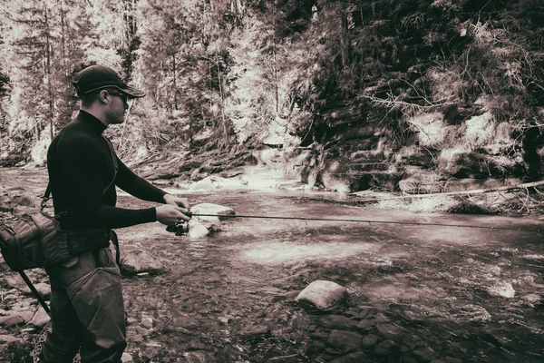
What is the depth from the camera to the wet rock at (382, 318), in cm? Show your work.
Edges: (374, 319), (389, 319)
Physical size across the line of sight ~ 17.6 cm
Size in pixels = 389 - 374 = 15 px
Focal length ~ 350 px
Distance from the camera = focal length * physical size / size in pixels = 350 * 17.6 / 15 = 410.7 cm
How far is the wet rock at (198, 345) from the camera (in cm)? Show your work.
Edges: (189, 345), (207, 346)
Physical size across the line of sight ~ 18.2 cm
Size in pixels = sqrt((207 - 189)**2 + (346 - 345)**2) = 18 px
Distance from the camera = focal length * physical size / size in pixels = 350 * 18.2 / 18 = 353.9 cm
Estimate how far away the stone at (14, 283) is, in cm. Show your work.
Edges: (3, 278), (29, 291)
Physical size across the line of sight ~ 40.2 cm
Size in pixels = sqrt((29 - 3)**2 + (291 - 278)**2) = 29 px
Distance from the camera = focal length * physical size / size in pixels = 350 * 40.2 / 29 = 485.2 cm
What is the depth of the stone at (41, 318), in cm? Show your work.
Edges: (46, 312), (34, 326)
Physical size across the line of sight ~ 19.5 cm
Size in pixels = sqrt((46 - 34)**2 + (326 - 312)**2) = 18 px
Distance from the camera = focal length * physical size / size in pixels = 350 * 19.5 / 18 = 379.2 cm
